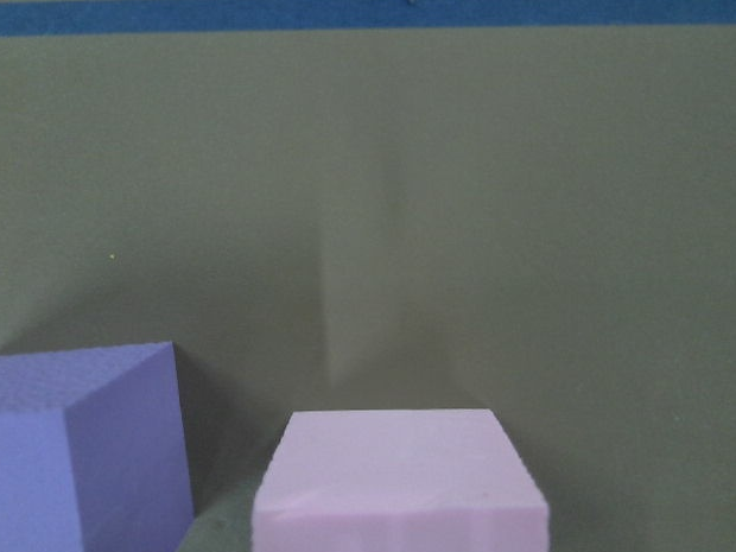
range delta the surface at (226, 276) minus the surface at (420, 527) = 0.060 metres.
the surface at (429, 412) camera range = 0.171 metres.
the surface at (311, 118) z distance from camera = 0.167 metres.
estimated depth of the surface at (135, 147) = 0.169 metres.
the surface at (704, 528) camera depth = 0.178 metres.
